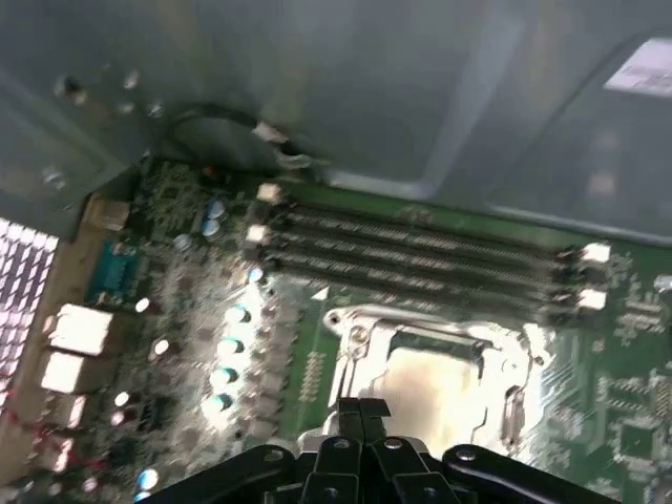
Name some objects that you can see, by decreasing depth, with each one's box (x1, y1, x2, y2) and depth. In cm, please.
1. silver capacitor: [207, 200, 226, 219]; 20.4 cm
2. silver capacitor: [202, 219, 223, 240]; 20.2 cm
3. black RAM slot: [280, 208, 562, 274]; 20.1 cm
4. black RAM slot: [265, 252, 574, 323]; 20.1 cm
5. black RAM slot: [279, 227, 567, 296]; 19.9 cm
6. green motherboard: [78, 161, 672, 504]; 19.3 cm
7. white port connector: [257, 183, 282, 205]; 19.3 cm
8. white port connector: [246, 225, 268, 244]; 18.9 cm
9. black cable: [150, 103, 304, 163]; 18.4 cm
10. white port connector: [582, 243, 611, 264]; 18.0 cm
11. white port connector: [579, 289, 607, 311]; 17.6 cm
12. white port connector: [49, 303, 113, 356]; 17.3 cm

